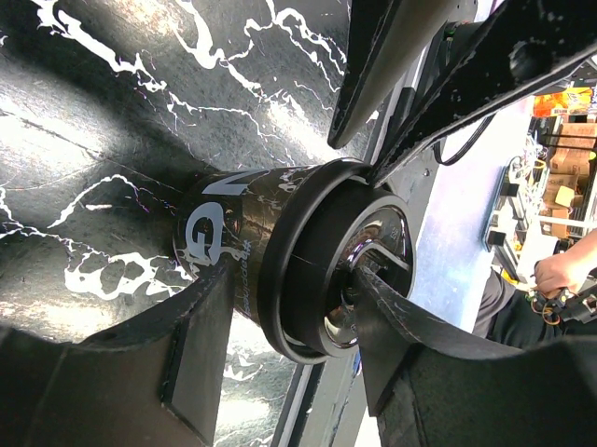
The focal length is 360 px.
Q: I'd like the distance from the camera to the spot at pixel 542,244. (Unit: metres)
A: 0.956 m
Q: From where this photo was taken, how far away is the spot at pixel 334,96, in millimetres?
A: 286 mm
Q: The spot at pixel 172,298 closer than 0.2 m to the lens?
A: Yes
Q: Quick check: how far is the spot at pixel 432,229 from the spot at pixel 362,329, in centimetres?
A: 39.5 cm
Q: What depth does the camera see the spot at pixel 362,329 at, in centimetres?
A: 12.6 cm
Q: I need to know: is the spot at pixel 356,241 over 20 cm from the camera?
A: No
